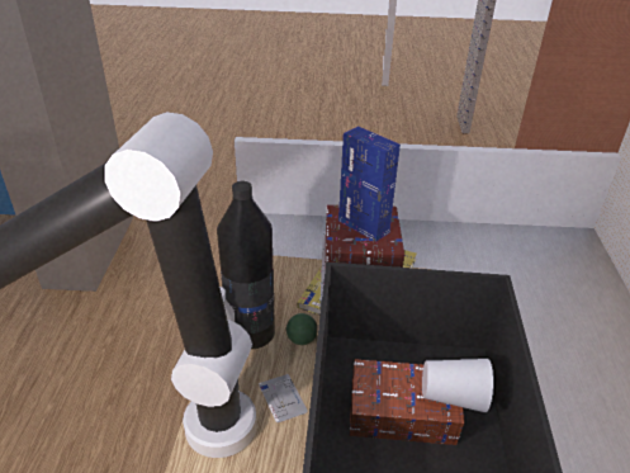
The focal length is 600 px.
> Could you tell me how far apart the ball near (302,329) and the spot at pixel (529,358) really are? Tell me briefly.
I'd say 0.380 meters.
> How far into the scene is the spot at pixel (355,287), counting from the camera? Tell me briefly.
Its depth is about 1.000 meters.
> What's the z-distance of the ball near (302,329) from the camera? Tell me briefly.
1.026 meters from the camera.
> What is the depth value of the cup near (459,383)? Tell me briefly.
It's roughly 0.843 meters from the lens.
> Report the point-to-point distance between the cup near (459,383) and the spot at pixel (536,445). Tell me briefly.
Estimated: 0.133 meters.
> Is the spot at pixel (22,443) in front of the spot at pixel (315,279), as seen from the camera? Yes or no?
no
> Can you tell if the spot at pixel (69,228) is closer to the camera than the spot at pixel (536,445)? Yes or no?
yes
